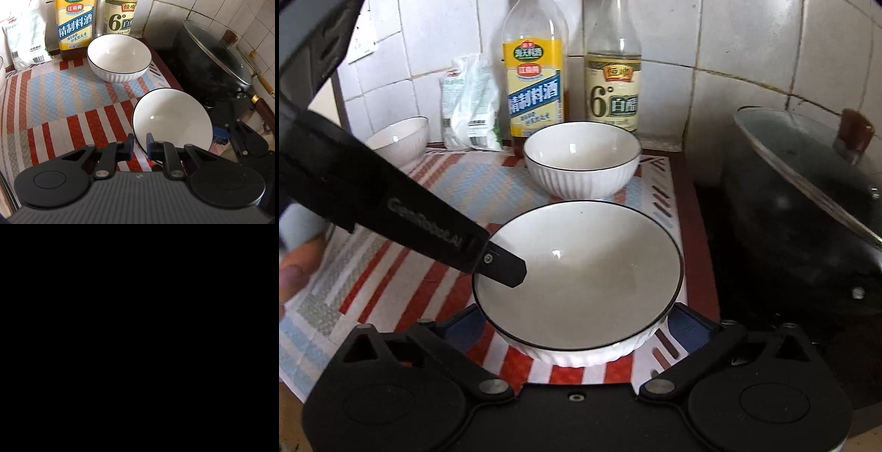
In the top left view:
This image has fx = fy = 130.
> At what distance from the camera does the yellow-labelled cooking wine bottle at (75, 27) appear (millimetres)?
185 mm
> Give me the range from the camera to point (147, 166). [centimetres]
18.4 cm
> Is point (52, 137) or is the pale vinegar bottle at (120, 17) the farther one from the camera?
the pale vinegar bottle at (120, 17)
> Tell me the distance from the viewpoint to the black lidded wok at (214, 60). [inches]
8.2 in
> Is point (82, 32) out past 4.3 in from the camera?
yes
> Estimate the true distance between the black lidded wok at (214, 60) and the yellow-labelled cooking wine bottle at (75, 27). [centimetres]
27.4 cm
